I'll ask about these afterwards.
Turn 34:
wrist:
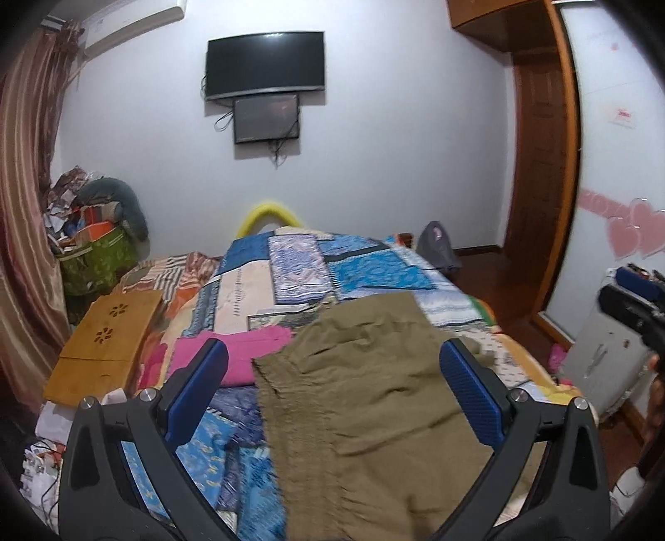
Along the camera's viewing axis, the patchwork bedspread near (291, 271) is 75.9 cm out.
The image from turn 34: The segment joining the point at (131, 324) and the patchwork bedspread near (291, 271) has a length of 54.4 cm.
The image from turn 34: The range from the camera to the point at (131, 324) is 58.1 cm.
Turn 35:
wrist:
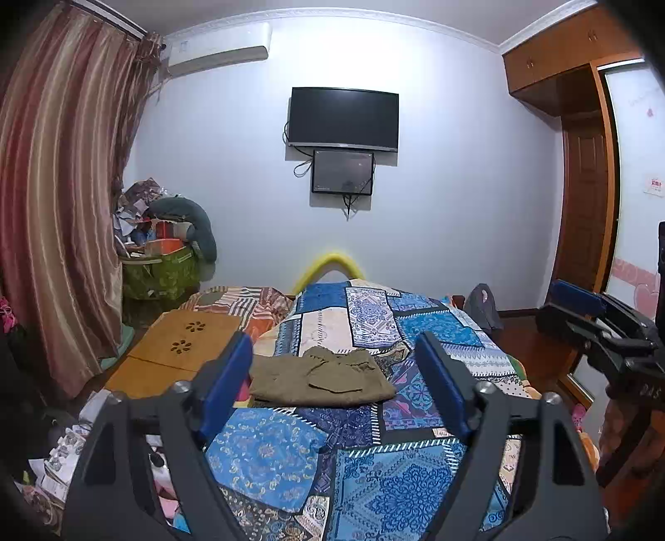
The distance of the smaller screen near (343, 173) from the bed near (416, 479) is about 161.1 cm.
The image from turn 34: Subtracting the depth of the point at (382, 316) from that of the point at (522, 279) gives 126.3 cm.
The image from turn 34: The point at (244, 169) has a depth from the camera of 145.3 cm.
